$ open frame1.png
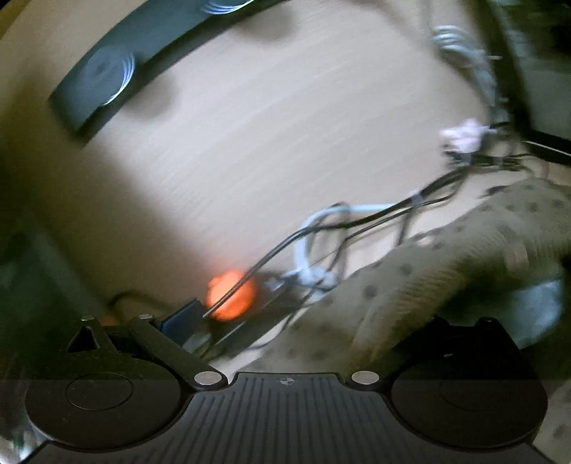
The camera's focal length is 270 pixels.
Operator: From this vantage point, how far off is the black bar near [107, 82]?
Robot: approx. 22.4 cm
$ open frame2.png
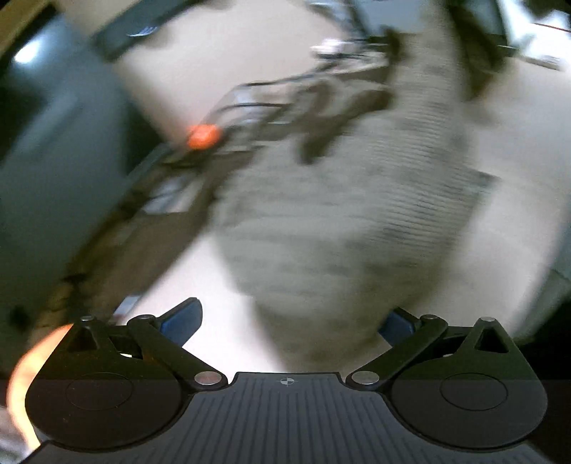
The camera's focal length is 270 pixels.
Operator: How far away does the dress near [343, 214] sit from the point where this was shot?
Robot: approx. 20.4 cm
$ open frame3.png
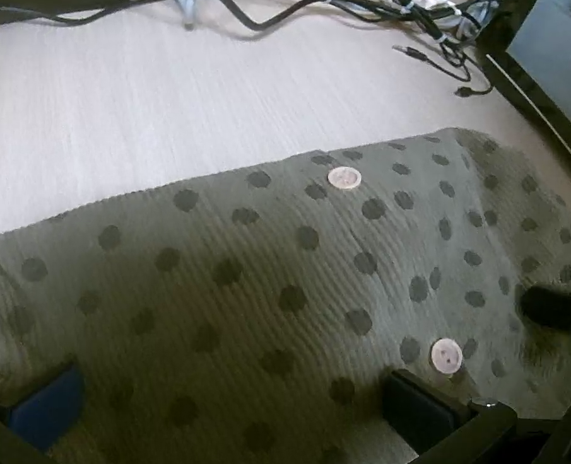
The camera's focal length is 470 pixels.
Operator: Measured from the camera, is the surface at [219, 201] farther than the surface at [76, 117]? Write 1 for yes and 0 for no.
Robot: 0
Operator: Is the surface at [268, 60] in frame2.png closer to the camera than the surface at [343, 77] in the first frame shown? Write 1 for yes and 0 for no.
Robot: 0
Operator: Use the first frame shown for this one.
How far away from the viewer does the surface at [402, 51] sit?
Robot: approx. 26.0 cm
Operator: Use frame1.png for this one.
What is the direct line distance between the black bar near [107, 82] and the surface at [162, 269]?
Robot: approx. 26.2 cm
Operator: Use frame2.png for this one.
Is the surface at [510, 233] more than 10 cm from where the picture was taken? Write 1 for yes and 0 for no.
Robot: 1
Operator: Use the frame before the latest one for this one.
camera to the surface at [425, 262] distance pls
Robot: approx. 14.9 cm
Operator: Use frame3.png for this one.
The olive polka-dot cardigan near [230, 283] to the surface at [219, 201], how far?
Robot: approx. 3.2 cm
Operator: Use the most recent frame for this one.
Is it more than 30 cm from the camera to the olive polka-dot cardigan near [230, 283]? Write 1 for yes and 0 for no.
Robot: 0
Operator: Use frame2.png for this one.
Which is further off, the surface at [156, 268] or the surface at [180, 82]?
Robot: the surface at [180, 82]
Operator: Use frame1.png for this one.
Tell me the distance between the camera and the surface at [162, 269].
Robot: approx. 33.9 cm
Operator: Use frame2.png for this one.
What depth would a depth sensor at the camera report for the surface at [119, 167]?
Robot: approx. 34.4 cm
